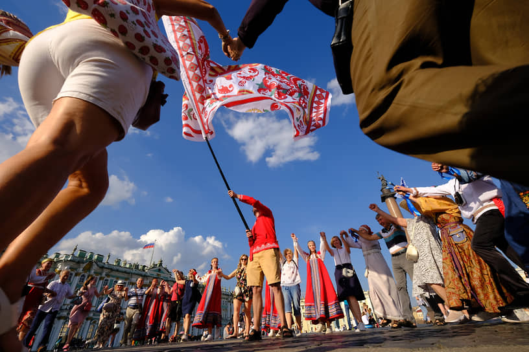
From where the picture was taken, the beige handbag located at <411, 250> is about 3.29 m away.
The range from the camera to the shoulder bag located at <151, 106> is 1.36 m.
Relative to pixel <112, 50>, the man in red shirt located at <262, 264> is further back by 1.81 m.
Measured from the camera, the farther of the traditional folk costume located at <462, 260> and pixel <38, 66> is the traditional folk costume located at <462, 260>.
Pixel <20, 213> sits 0.94 m from the camera.
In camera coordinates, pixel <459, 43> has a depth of 0.93 m.
